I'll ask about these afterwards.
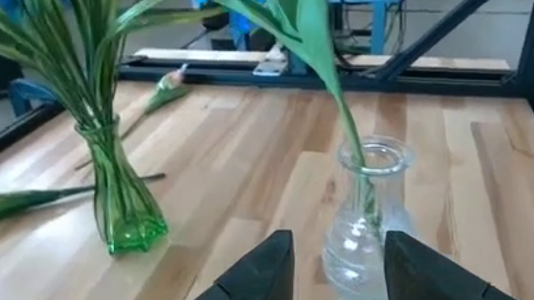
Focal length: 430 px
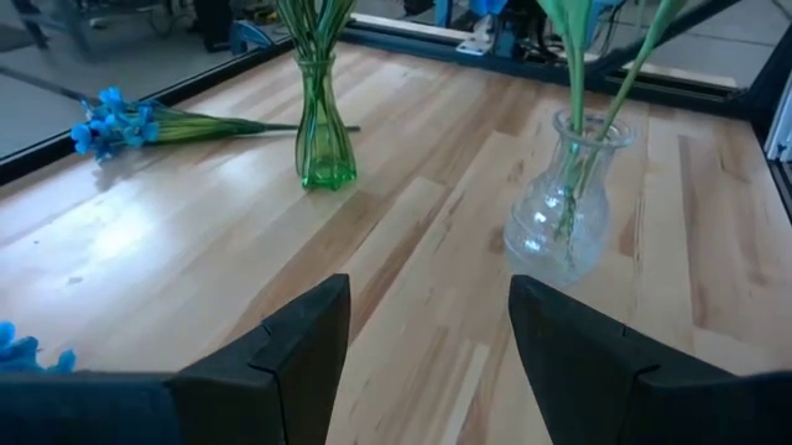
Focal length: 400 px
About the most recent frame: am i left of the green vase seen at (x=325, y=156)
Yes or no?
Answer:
no
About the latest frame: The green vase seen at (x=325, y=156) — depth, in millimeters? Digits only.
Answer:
408
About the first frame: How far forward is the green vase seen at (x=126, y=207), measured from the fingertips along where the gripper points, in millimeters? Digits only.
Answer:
271
